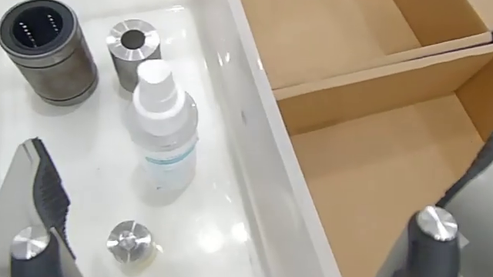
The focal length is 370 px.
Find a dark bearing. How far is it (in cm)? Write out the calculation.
Position in the image: (48, 51)
Opposite edges: (19, 4), (86, 98)
Span in the image = √((86 - 19)² + (98 - 4)²) = 115 px
Physical span ≈ 8.2 cm
Depth = focal length · physical span / span in the image = 370 · 8.2 / 115 = 26.4 cm
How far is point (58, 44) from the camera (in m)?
0.243
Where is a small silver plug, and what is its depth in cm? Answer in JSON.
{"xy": [130, 241], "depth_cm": 21.7}
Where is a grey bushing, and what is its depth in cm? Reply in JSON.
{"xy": [134, 51], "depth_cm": 27.0}
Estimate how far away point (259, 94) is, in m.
0.214
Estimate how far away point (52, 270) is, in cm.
7.9
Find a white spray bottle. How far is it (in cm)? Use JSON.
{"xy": [162, 131], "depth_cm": 19.2}
